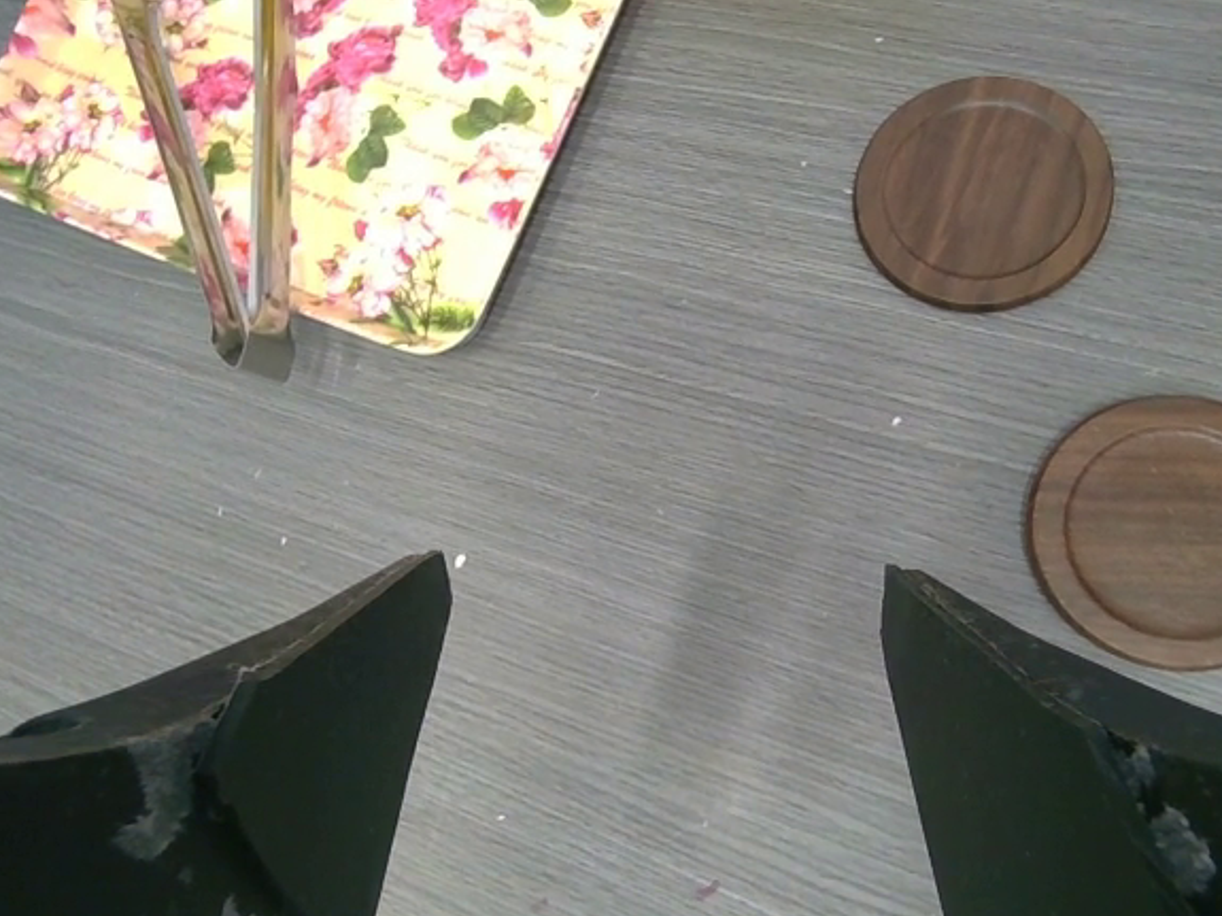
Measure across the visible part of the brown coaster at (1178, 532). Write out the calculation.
Real size ~ 8.8 cm
Edges: (1179, 398), (1179, 668)
Apparent size = 668 - 398 = 270 px
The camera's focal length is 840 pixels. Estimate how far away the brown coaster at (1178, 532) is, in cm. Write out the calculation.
Depth = focal length * real size / apparent size = 840 * 8.8 / 270 = 27.4 cm
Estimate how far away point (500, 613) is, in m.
0.317
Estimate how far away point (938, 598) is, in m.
0.123
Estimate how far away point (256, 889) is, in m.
0.085
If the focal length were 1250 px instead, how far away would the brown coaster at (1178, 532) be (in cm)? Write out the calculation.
Depth = focal length * real size / apparent size = 1250 * 8.8 / 270 = 40.7 cm
